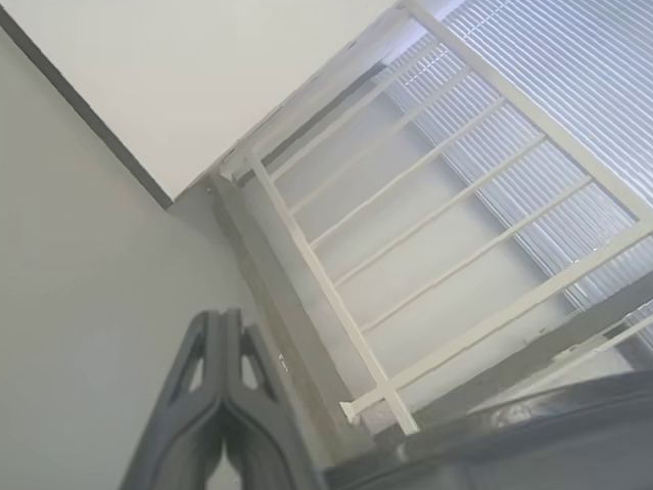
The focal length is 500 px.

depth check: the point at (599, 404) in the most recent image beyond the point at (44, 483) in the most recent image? No.
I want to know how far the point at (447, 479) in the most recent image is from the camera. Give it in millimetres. About 174mm.
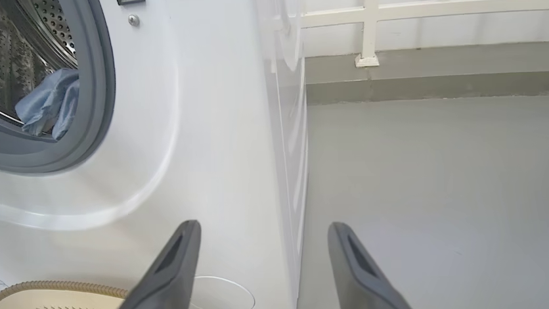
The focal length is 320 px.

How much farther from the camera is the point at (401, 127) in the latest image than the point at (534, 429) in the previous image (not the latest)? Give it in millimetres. 713mm.
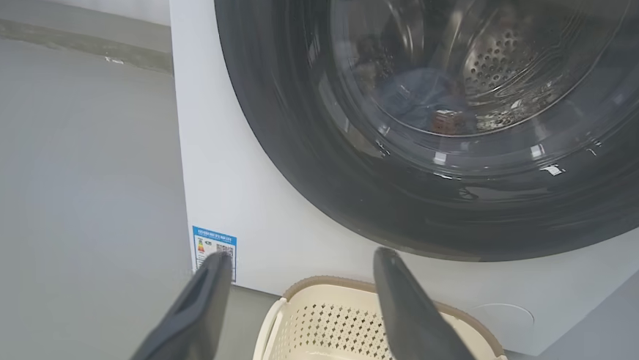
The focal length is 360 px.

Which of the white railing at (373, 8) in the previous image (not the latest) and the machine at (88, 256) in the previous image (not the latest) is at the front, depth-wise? The machine.
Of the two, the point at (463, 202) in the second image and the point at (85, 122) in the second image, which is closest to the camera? The point at (85, 122) in the second image.
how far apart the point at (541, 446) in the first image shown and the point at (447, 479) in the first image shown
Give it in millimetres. About 35mm.
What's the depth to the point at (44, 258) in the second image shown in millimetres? About 427mm.
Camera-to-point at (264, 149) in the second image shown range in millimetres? About 278mm.
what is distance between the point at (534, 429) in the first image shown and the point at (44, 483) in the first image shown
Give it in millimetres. About 633mm.
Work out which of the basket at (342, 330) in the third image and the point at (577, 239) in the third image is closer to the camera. The point at (577, 239) in the third image.
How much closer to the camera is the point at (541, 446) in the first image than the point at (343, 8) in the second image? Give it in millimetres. 777mm.
